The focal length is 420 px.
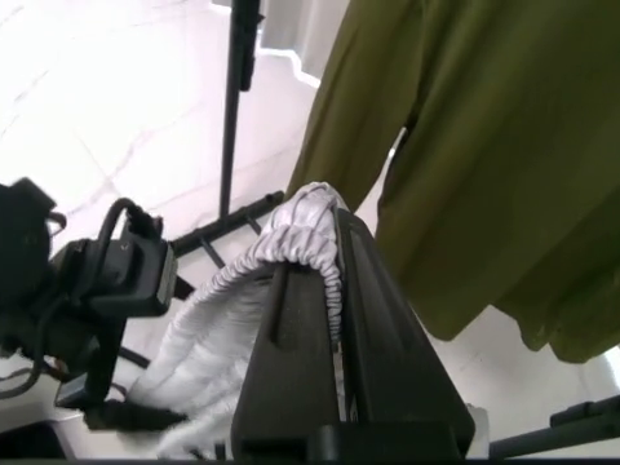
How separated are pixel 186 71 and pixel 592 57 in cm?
137.0

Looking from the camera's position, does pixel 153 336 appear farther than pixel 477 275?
Yes

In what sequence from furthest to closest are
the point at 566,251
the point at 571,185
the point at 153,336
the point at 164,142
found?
the point at 164,142, the point at 153,336, the point at 566,251, the point at 571,185

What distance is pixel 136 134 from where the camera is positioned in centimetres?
123.8

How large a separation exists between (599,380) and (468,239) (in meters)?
0.89

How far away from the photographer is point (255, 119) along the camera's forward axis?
1.38 metres

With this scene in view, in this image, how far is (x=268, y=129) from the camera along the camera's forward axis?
1360 millimetres

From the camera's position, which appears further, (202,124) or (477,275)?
(202,124)

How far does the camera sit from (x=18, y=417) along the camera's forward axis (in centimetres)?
55.5

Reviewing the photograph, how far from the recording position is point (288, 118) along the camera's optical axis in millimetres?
1409

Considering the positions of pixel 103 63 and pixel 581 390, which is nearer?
pixel 581 390

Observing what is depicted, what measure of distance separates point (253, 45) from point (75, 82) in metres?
0.91

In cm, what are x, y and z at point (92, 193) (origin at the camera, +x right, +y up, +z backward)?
(-57.9, 10.5, -108.6)

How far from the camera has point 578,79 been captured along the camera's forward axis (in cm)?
33.8

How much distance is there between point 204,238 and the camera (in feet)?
3.51

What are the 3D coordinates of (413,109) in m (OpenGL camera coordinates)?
(0.097, 0.115, -0.394)

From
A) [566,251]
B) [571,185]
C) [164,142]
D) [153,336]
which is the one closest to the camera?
[571,185]

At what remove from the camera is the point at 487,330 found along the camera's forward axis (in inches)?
43.70

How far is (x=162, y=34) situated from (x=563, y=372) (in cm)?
169.3

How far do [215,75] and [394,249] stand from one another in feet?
3.92

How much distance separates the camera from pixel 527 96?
0.36 m

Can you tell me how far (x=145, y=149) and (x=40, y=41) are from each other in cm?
62.8

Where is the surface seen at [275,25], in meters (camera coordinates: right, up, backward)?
(-0.123, 0.749, -1.502)
